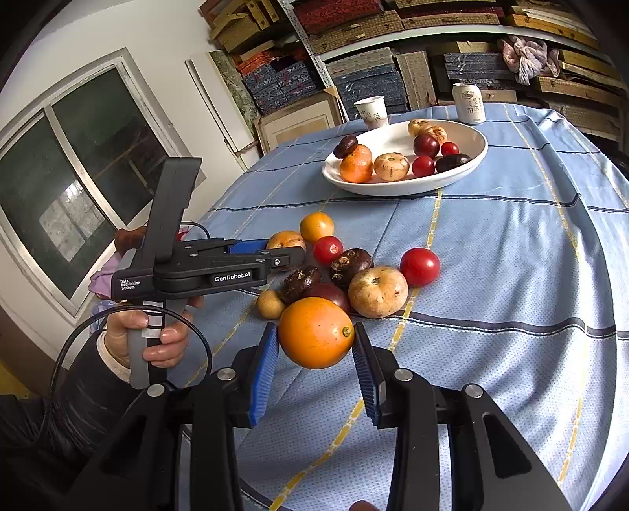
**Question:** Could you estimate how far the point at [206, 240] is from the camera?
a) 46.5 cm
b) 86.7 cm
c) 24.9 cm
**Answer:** c) 24.9 cm

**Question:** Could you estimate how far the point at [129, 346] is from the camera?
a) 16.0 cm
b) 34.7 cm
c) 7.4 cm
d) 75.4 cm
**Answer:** a) 16.0 cm

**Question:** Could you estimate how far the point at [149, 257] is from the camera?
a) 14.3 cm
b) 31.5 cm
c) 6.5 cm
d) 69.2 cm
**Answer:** a) 14.3 cm

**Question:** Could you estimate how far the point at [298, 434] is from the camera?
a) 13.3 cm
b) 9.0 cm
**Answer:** a) 13.3 cm

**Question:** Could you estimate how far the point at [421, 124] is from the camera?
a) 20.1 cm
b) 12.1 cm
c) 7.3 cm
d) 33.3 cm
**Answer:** d) 33.3 cm

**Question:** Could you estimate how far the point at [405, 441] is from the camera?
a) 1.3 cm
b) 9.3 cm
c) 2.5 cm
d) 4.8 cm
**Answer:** d) 4.8 cm

